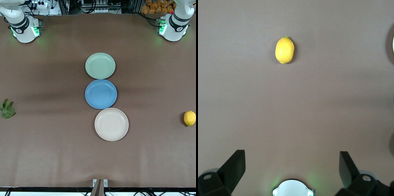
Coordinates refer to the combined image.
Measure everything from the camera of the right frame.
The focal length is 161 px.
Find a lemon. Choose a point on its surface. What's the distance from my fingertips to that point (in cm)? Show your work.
Where the fingertips would meet: at (292, 159), depth ≈ 16.4 cm
Lemon: at (284, 50), depth ≈ 52.7 cm
Ahead = object depth - fingertip depth = 52.7 - 16.4 = 36.3 cm
Right of the fingertips ≈ -5.0 cm
Down from the fingertips ≈ -22.1 cm
Total distance = sqrt(ahead^2 + right^2 + down^2) = sqrt(36.3^2 + (-5.0)^2 + (-22.1)^2) = 42.8 cm
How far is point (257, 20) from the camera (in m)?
0.558
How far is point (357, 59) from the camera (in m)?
0.574
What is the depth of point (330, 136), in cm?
66.1
